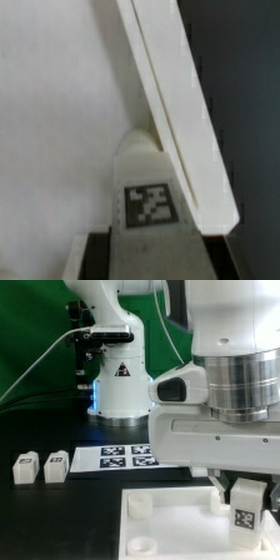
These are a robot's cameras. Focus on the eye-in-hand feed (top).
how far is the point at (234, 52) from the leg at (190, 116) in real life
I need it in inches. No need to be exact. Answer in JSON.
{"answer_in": 2}

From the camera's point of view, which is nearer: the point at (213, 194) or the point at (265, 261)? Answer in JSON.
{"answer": "point at (213, 194)"}

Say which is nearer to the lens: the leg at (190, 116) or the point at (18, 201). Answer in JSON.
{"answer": "leg at (190, 116)"}

